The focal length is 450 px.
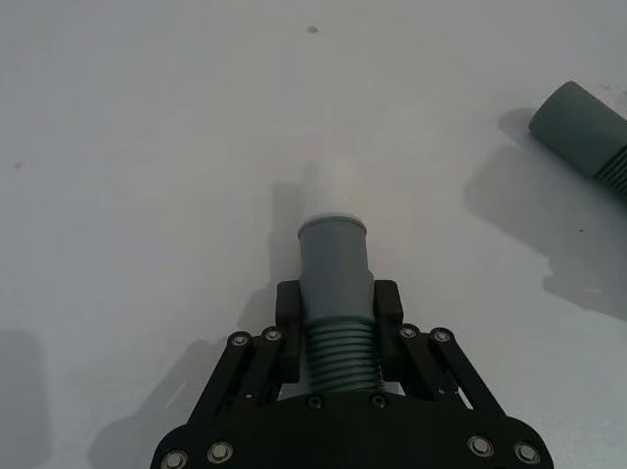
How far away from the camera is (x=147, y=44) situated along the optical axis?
184 millimetres

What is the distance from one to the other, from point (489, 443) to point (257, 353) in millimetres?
68

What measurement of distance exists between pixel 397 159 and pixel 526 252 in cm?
6.3

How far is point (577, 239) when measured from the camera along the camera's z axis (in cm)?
18.2

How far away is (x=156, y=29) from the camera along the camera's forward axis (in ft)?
0.621

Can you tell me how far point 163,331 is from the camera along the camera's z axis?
5.16 inches

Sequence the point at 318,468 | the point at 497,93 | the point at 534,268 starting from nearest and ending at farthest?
the point at 318,468 < the point at 534,268 < the point at 497,93

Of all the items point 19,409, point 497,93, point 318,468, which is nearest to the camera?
point 318,468

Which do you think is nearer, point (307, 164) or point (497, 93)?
point (307, 164)

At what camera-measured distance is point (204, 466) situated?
0.089m

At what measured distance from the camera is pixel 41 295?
129 mm

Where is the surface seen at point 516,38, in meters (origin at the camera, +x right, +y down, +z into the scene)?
(0.111, -0.107, 0.243)

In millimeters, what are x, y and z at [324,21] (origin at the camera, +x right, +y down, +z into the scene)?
(5, -101, 215)

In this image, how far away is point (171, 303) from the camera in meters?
0.136

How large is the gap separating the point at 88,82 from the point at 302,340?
0.406 feet

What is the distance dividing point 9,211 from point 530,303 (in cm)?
17.9

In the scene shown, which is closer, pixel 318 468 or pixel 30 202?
pixel 318 468

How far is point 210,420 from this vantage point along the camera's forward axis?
0.100 meters

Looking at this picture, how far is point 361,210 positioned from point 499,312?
6.2cm

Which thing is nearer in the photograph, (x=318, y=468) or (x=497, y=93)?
(x=318, y=468)

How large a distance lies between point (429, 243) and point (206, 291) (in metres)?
0.082

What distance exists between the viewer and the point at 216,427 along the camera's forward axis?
0.320 ft

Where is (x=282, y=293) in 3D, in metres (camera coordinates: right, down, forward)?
(-0.010, 0.019, 0.146)
